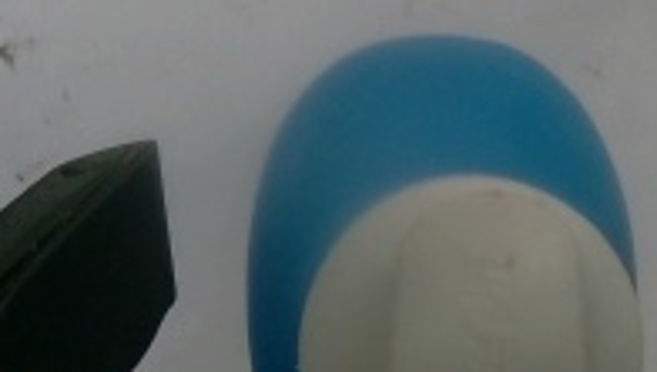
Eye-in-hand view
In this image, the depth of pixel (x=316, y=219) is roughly 80 mm.
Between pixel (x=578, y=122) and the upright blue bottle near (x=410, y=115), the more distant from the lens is pixel (x=578, y=122).
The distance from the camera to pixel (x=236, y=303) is 262 mm.
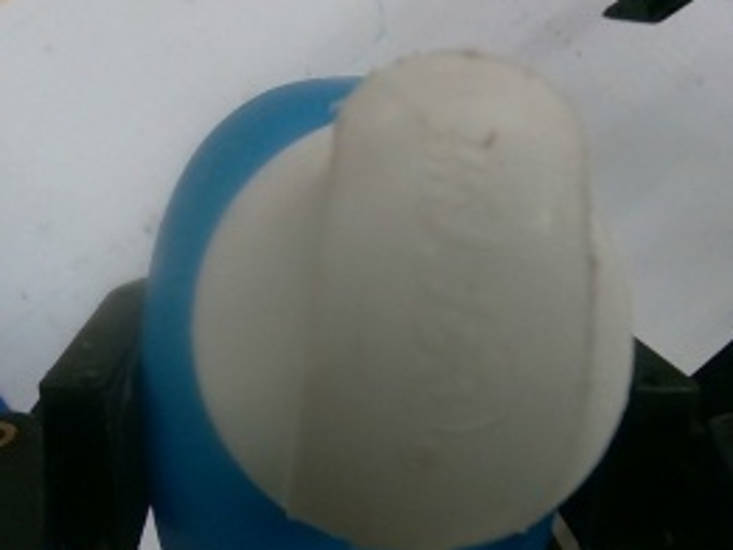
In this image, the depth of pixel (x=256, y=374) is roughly 63 mm.
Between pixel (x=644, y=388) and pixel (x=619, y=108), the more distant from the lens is pixel (x=619, y=108).
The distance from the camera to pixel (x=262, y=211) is 65 mm.
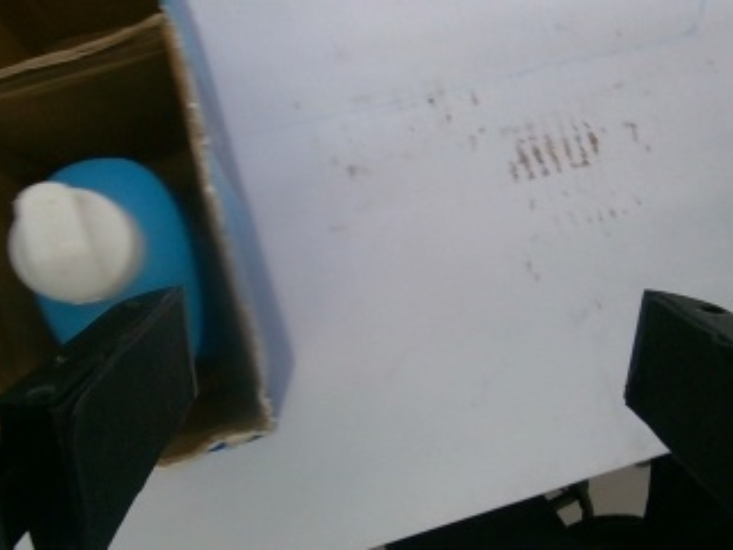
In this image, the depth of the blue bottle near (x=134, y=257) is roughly 158 mm.
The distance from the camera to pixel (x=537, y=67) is 363 mm.
